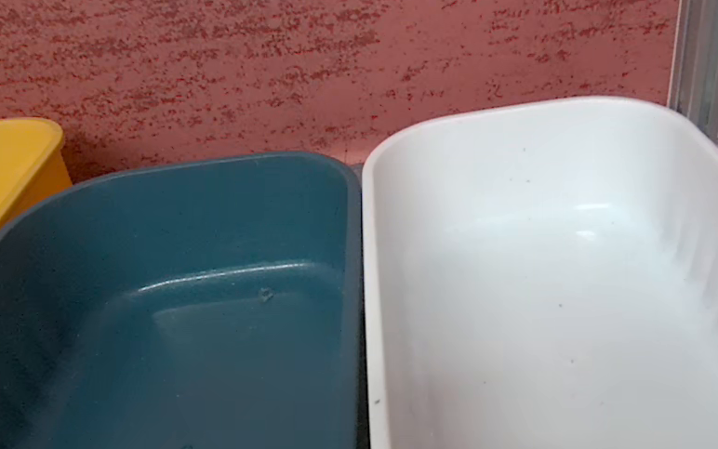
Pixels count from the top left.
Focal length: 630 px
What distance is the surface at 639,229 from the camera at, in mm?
The distance between the lens and the surface at 639,229 is 326 mm.
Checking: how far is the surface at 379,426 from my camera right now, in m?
The surface at 379,426 appears at a camera distance of 0.180 m.
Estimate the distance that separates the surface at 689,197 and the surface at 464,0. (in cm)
The Euclidean distance from the surface at 689,197 to the surface at 464,0 measures 21.9 cm.
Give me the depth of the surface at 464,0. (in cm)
The surface at 464,0 sits 43.7 cm from the camera.
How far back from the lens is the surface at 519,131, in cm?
Along the camera's viewing axis, the surface at 519,131 is 33.5 cm out.
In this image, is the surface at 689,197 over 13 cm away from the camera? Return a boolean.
True
